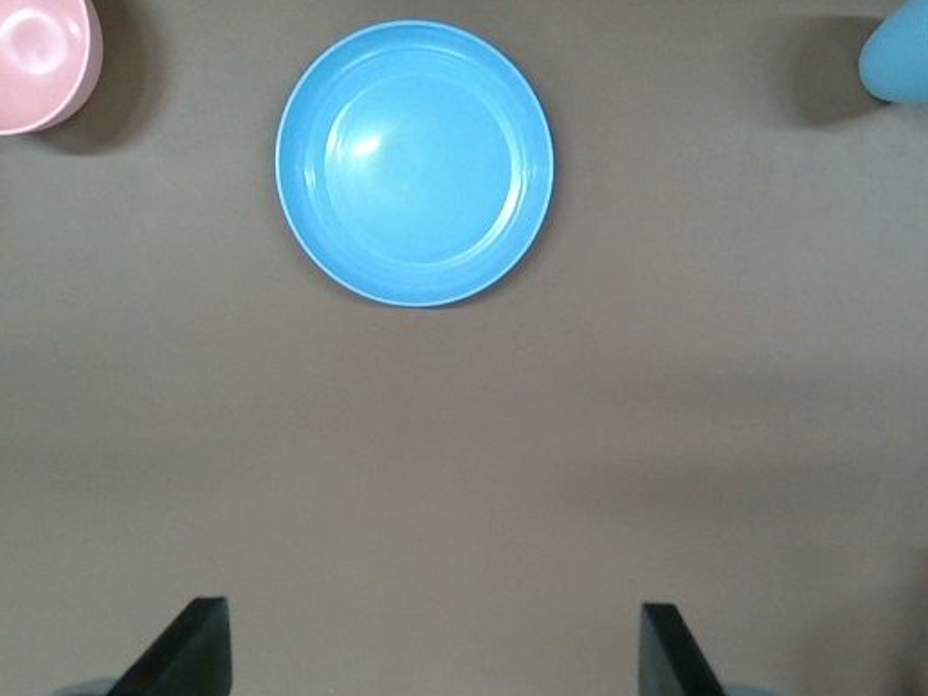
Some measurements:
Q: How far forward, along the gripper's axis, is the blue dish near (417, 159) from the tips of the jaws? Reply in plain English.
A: Something like 372 millimetres.
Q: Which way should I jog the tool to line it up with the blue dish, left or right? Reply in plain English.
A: I'd say left.
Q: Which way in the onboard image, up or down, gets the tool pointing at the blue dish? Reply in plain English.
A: Shift up.
